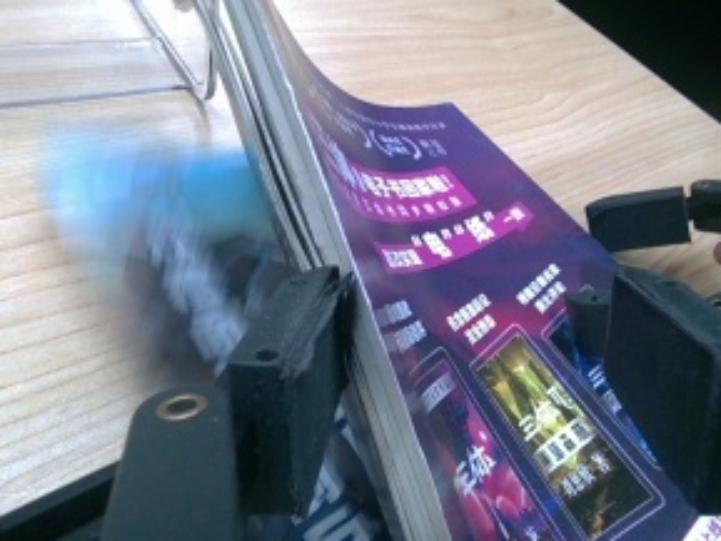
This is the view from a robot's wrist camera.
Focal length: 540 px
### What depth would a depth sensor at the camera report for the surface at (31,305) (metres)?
About 0.170 m.

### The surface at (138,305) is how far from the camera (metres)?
About 0.177 m.

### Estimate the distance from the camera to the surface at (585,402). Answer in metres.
About 0.173 m.

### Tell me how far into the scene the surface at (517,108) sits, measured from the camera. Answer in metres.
About 0.303 m.

